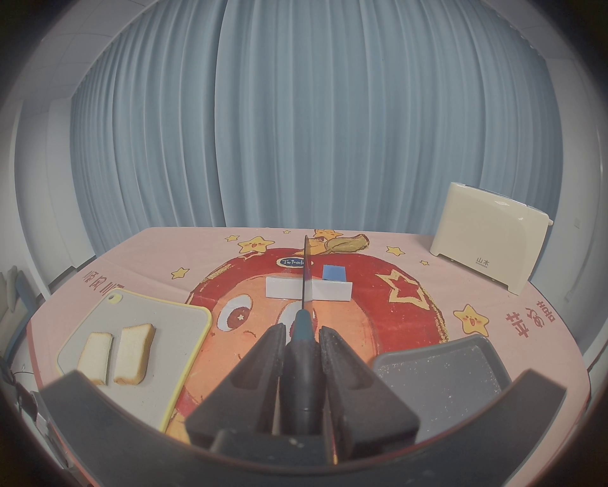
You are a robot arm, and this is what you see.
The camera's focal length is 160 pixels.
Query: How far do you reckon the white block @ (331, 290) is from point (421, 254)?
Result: 24.3 cm
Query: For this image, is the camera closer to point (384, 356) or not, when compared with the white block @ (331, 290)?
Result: yep
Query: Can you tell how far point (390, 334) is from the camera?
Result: 16.0 cm
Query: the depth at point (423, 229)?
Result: 88.8 cm
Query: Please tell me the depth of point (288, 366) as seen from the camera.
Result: 6.9 cm
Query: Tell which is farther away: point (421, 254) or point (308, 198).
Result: point (308, 198)
